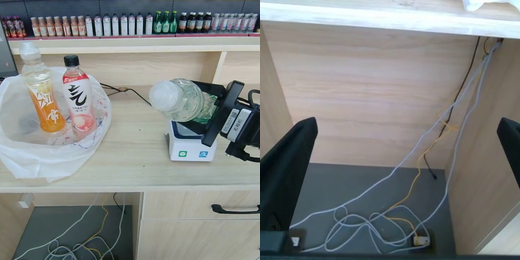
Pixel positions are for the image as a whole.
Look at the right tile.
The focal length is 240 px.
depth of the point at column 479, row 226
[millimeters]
~860 mm
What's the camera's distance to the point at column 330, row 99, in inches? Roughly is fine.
~40 in
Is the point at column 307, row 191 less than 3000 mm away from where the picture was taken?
yes
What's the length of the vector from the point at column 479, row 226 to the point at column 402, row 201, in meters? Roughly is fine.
~0.42 m
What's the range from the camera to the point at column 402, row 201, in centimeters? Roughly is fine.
~120 cm
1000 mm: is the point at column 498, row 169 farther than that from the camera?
no
